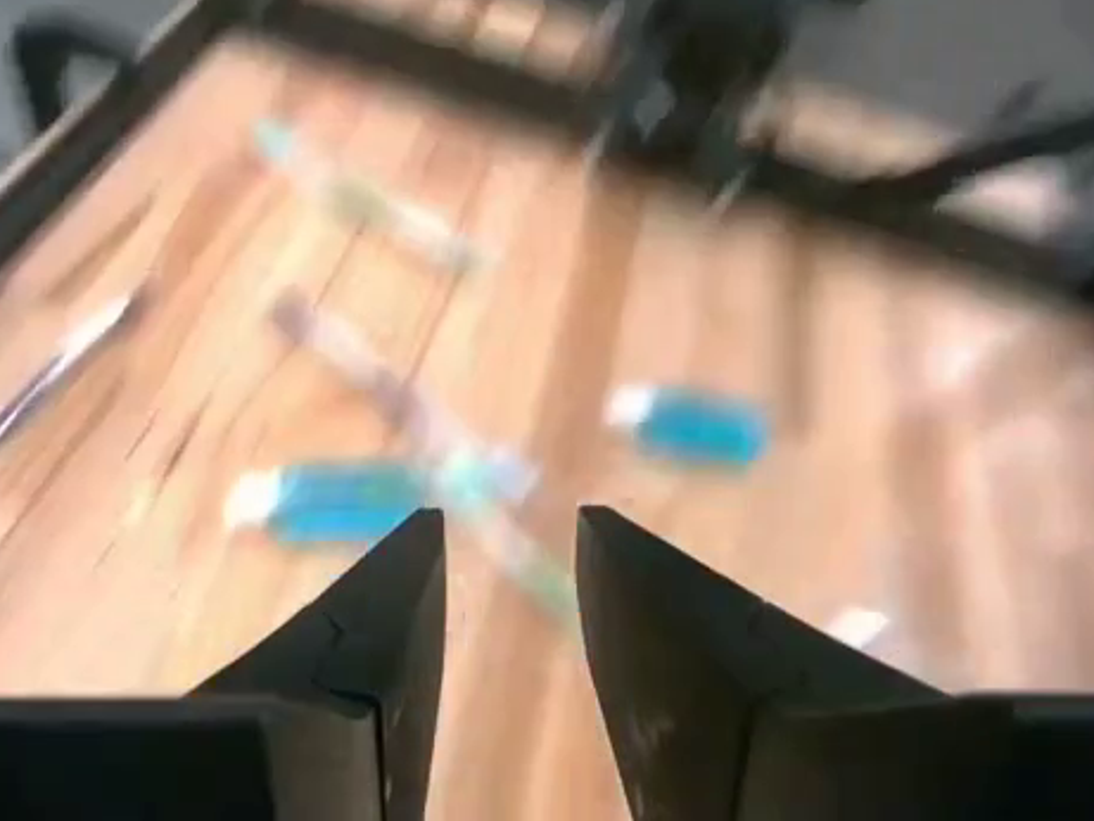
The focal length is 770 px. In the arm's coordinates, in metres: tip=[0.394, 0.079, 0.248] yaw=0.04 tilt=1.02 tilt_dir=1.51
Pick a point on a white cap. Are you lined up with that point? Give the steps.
White cap: pixel (630, 402)
Where the gripper would land, going straight down: below the picture
Offset right in the picture ≈ 0.138 m
Offset up in the picture ≈ 0.233 m
Picture right, in the arm's axes = (cos(yaw), sin(yaw)) = (cos(0.04), sin(0.04)) = (0.999, 0.040)
Picture up, in the arm's axes = (-sin(yaw), cos(yaw)) = (-0.040, 0.999)
Move = offset right · picture right + offset up · picture up = 0.138 · (0.999, 0.040) + 0.233 · (-0.040, 0.999) = (0.129, 0.238) m
New position = tip + move = (0.394, 0.079) + (0.129, 0.238) = (0.523, 0.317) m
Length of the move = √(0.129² + 0.238²) = 0.271 m
Lined up (within 0.02 m)? 0.271 ≥ 0.02, so no
